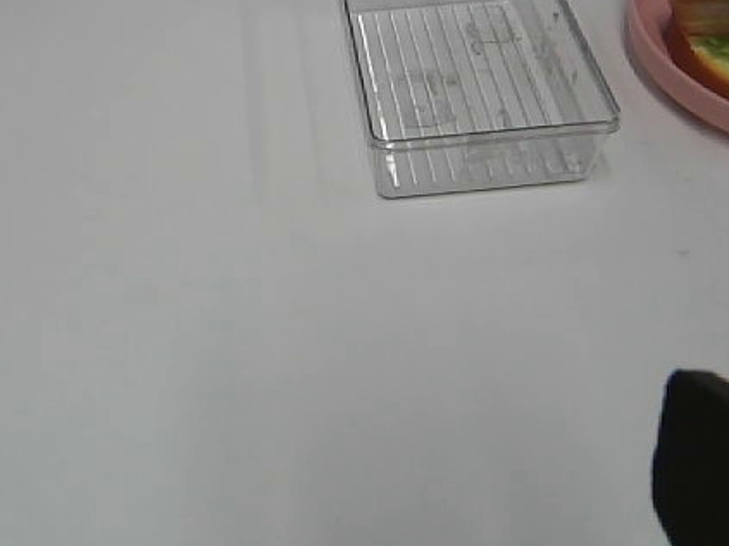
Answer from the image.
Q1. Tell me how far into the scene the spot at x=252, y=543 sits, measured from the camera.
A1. About 36.1 centimetres from the camera.

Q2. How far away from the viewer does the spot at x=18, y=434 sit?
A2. Roughly 38.6 centimetres.

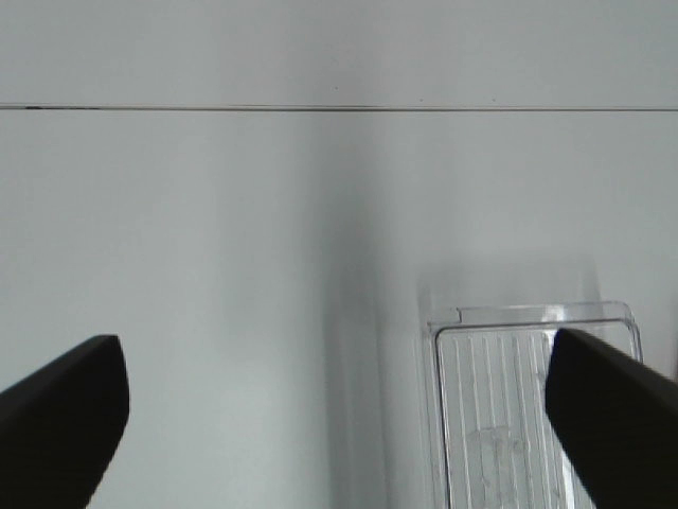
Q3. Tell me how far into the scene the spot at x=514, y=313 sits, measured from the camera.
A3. About 38.3 centimetres from the camera.

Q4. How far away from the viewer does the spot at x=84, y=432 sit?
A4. Roughly 10.1 centimetres.

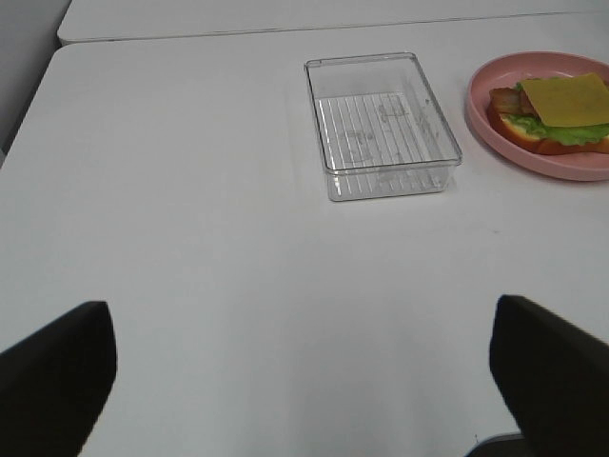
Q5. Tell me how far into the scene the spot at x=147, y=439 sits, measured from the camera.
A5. About 33.2 centimetres from the camera.

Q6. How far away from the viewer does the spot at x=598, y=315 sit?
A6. Roughly 39.2 centimetres.

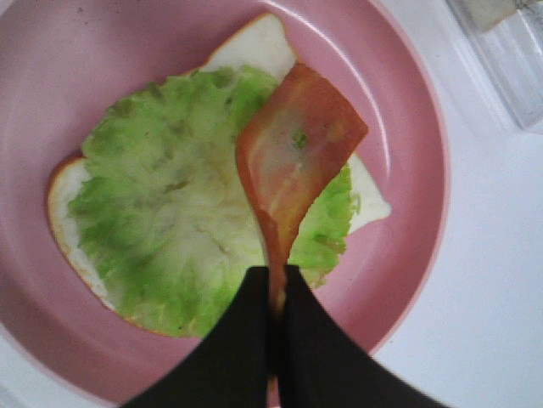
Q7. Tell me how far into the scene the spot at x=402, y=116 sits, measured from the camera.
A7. About 20.3 centimetres from the camera.

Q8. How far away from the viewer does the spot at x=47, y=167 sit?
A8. Roughly 17.9 centimetres.

